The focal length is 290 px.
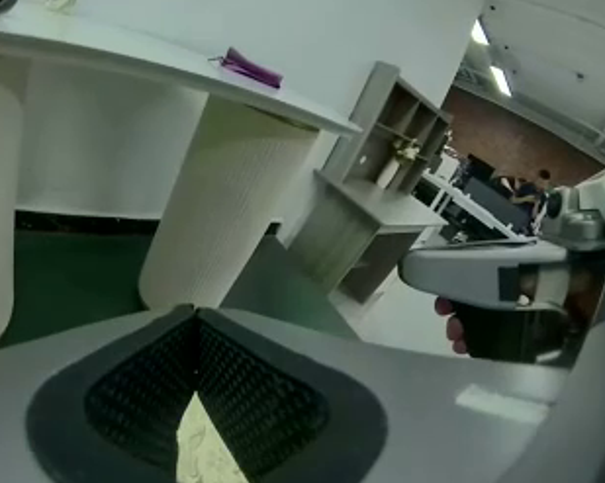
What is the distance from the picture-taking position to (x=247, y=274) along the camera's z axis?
1.349m

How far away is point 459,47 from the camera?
1780mm

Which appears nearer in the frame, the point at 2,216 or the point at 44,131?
the point at 2,216

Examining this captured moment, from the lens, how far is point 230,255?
0.783 metres

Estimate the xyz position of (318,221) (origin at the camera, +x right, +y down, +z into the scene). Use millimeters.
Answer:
(85, -103, 1651)

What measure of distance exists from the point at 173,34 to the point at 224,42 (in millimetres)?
181

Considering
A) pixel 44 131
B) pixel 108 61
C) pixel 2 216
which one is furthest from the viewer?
pixel 44 131

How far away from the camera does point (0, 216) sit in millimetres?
341

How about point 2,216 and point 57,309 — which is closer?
point 2,216

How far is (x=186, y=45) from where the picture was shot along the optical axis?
0.717m

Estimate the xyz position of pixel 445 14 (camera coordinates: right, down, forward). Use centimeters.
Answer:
(94.9, -122.9, 146.9)

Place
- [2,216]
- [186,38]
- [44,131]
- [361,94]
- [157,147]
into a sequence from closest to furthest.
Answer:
[2,216]
[44,131]
[186,38]
[157,147]
[361,94]

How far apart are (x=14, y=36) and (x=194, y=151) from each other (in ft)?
1.673

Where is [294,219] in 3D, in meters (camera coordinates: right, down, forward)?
(-0.042, -0.120, 1.723)

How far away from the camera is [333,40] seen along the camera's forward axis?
3.516ft

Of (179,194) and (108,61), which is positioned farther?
(179,194)

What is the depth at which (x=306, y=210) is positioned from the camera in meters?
1.711

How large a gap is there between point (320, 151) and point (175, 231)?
3.172 feet

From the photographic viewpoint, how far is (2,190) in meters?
0.320

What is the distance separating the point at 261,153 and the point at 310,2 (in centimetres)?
73.6

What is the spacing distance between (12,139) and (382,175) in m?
1.927

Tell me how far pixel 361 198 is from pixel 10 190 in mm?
1408

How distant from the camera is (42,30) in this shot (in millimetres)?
175
